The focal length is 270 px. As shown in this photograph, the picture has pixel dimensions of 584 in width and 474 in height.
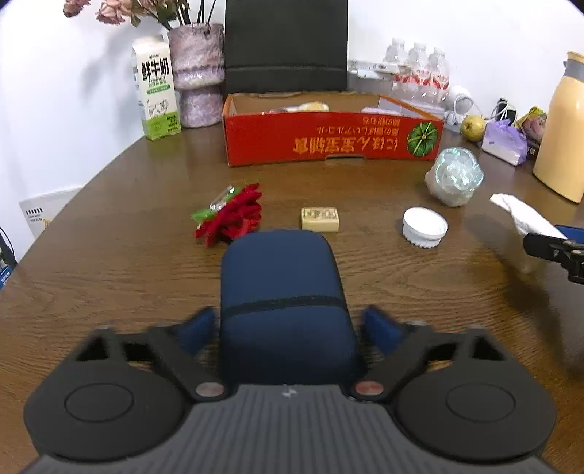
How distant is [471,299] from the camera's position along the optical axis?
0.17m

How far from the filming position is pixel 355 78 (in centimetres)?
50.4

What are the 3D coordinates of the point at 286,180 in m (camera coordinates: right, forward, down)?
(-0.004, 0.314, -0.073)

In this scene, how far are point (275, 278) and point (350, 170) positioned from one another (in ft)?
0.81

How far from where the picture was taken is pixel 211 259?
8.20 inches

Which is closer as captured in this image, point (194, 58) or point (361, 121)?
point (361, 121)

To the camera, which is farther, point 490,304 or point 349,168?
point 349,168

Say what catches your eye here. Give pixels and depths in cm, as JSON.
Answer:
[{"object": "navy case", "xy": [281, 292], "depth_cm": 13.2}]

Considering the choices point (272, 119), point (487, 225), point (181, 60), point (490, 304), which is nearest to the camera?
point (490, 304)

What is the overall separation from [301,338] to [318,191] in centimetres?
20.3

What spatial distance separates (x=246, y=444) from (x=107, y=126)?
0.86m

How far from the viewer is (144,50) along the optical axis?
15.10 inches

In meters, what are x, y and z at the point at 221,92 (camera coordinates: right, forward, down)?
(-0.155, 0.528, -0.336)

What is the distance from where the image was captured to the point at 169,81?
452 mm

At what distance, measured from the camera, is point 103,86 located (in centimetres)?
53.2

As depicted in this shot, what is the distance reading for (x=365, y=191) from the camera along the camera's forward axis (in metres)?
0.29

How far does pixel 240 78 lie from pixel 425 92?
0.46m

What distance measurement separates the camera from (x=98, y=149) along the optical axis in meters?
0.65
